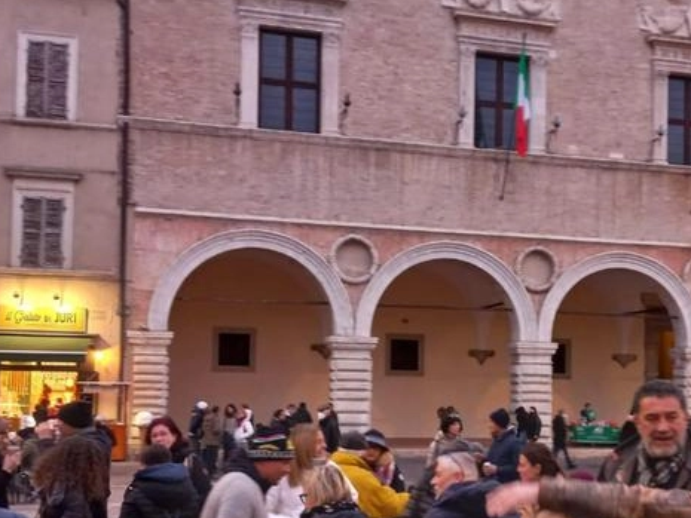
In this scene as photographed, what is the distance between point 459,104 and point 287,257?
4464 millimetres

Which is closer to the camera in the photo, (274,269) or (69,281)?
(69,281)

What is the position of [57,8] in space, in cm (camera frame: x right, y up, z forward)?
(-498, 435, 2276)

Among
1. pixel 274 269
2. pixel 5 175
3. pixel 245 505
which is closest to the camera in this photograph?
pixel 245 505

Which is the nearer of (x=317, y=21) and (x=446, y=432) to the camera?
(x=446, y=432)

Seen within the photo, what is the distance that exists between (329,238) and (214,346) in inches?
180

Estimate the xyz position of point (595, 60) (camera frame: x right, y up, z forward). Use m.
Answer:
(4.96, 3.96, 25.20)

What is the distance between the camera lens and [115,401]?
22.5 m

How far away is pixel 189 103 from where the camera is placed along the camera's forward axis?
2303 centimetres

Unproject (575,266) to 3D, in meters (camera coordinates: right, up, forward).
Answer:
(4.51, -0.14, 24.80)

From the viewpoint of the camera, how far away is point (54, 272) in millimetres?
22294

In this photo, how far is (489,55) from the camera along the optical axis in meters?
24.9

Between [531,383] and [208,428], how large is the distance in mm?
6220

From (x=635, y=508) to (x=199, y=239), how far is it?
65.4ft

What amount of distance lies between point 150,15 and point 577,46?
8283 millimetres

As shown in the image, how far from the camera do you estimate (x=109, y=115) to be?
22.8m

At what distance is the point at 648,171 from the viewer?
994 inches

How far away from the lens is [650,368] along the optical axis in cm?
2958

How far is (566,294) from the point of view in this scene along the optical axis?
27089mm

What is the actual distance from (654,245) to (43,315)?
38.7 ft

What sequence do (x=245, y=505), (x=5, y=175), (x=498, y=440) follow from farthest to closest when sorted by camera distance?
(x=5, y=175) > (x=498, y=440) > (x=245, y=505)

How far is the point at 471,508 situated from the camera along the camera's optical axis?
5.46 metres
